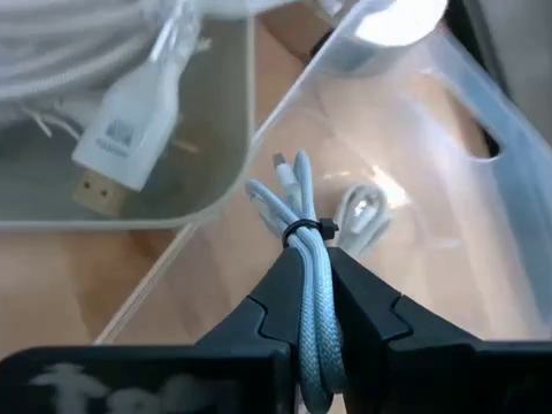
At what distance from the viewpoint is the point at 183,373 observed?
0.111ft

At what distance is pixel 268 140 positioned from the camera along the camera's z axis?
0.646 feet

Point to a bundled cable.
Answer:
(307, 248)

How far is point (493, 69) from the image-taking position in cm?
25.6

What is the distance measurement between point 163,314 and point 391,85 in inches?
7.48

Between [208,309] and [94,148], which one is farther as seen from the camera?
[208,309]

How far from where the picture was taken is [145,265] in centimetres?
16.4

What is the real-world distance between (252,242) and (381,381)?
127 millimetres

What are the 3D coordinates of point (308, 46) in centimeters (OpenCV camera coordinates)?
(1.8, -8.8, 20.3)

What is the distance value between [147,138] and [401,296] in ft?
0.243

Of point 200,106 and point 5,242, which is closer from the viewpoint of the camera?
point 200,106

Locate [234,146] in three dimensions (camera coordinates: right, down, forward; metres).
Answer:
(-0.011, -0.016, 0.102)

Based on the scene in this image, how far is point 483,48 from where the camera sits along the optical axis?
25.5 centimetres

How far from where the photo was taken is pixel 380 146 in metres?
0.227

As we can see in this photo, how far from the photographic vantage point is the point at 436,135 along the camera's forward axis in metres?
0.249

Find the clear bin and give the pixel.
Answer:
(470, 183)

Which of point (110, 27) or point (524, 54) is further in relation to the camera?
point (524, 54)

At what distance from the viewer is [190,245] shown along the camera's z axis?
17.3cm

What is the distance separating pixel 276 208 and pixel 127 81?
0.056 m
